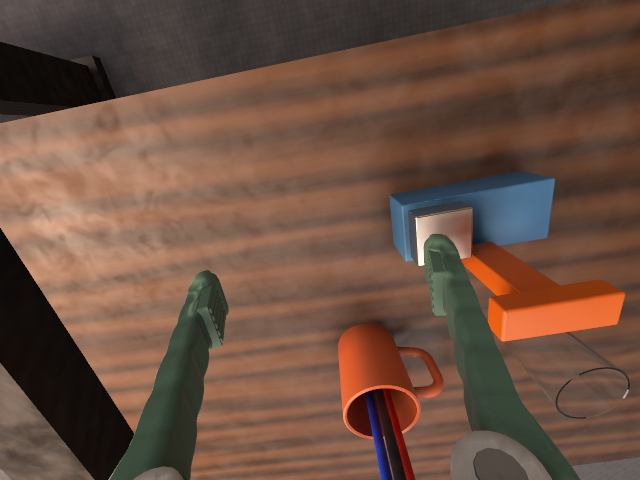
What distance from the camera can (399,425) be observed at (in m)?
0.288

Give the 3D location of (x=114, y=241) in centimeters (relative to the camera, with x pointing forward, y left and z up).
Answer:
(31.8, 23.5, -0.2)

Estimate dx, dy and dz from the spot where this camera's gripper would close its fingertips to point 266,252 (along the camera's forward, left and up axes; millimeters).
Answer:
(150, 64, 7)

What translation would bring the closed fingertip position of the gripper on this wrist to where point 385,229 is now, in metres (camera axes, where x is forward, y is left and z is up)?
(0.142, -0.074, 0.034)

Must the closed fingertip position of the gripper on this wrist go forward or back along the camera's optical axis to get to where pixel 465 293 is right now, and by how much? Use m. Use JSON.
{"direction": "back", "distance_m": 0.061}

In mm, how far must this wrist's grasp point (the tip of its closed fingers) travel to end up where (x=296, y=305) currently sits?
191

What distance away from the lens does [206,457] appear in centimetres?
46.2

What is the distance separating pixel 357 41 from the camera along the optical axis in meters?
0.905

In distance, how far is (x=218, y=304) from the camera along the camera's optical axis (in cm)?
16.1

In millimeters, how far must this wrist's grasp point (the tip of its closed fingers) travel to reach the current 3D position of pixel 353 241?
153

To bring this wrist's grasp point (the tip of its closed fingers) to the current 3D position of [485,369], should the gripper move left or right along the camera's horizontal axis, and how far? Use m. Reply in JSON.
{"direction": "right", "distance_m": 0.047}

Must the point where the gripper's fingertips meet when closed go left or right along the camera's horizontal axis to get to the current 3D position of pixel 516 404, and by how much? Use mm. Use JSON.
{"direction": "right", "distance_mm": 48}

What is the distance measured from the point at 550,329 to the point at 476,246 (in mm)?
99

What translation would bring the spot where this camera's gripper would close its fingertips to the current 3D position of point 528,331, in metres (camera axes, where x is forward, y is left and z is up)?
(0.008, -0.137, -0.038)

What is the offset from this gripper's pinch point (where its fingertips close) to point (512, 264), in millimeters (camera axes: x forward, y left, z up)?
(54, -158, 2)

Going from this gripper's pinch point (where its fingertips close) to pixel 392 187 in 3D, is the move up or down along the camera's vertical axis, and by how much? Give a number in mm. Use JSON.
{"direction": "up", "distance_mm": 79}

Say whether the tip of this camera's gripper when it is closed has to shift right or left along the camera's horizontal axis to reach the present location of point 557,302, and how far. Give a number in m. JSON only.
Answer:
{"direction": "right", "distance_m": 0.150}

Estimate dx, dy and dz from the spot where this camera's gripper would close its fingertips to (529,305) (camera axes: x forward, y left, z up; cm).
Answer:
(0.3, -13.4, -2.0)

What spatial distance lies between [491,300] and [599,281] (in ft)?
0.235
